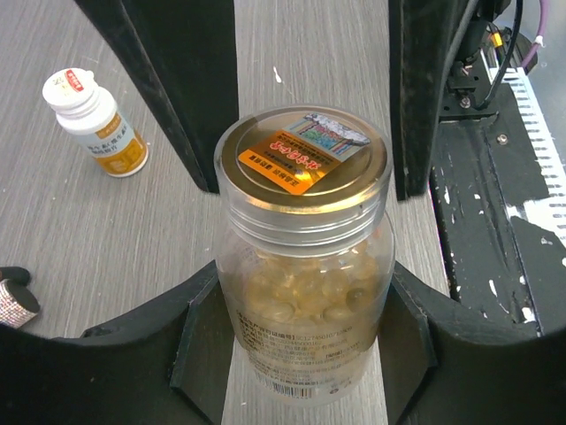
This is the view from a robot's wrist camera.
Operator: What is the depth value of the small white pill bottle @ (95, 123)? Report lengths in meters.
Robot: 0.325
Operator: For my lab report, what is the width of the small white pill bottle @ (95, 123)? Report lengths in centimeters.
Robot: 4.6
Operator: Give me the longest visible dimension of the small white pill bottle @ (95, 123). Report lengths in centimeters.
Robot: 11.0
